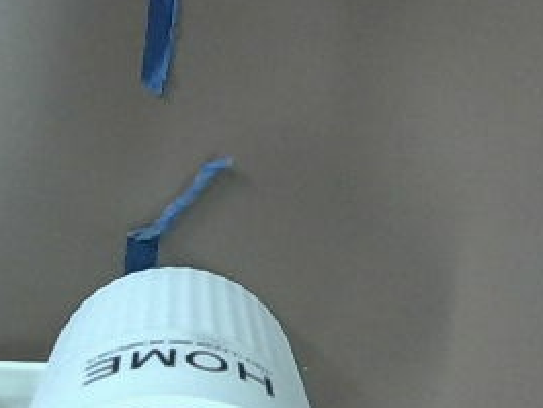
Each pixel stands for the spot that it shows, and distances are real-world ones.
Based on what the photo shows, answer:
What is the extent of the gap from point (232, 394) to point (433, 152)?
114mm

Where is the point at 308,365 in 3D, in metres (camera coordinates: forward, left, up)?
(0.305, -0.012, -0.052)

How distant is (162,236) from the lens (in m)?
0.29

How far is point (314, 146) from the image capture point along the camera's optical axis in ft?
0.94

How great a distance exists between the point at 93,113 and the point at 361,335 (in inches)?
4.29

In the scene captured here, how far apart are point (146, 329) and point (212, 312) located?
2.3 cm

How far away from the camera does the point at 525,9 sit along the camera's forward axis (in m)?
0.28

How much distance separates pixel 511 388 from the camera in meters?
0.31

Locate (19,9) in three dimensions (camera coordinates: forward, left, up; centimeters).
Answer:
(26.9, 7.2, 5.6)

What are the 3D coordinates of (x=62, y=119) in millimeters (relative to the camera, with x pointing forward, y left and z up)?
(279, 62, 25)

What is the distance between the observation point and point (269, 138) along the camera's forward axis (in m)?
0.28

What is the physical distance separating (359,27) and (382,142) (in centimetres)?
3.5

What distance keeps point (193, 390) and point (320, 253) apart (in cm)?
9.8

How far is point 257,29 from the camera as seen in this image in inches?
10.87

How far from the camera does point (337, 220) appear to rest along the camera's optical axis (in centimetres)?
29.3

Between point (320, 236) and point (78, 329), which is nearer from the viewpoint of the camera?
point (78, 329)

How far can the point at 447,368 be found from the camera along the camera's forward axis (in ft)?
1.01

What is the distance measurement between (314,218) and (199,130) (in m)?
0.04

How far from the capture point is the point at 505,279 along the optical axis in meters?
0.30
